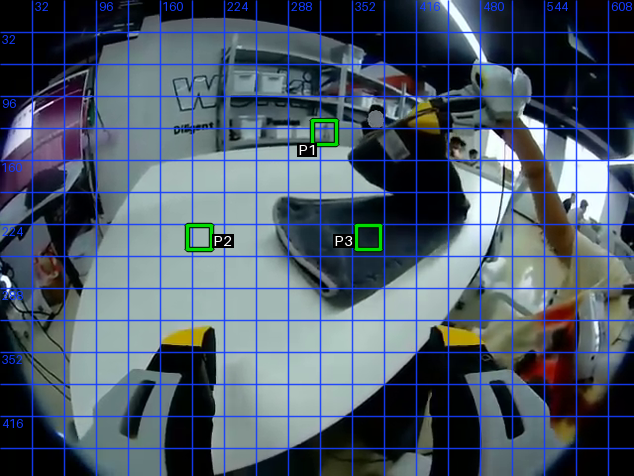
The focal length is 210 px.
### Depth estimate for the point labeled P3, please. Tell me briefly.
Approximately 0.257 m.

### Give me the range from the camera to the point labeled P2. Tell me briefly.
Approximately 0.258 m.

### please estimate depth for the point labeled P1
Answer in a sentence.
The point labeled P1 sits about 2.504 m away.

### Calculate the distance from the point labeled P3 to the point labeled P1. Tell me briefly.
About 2.633 m, straight-line.

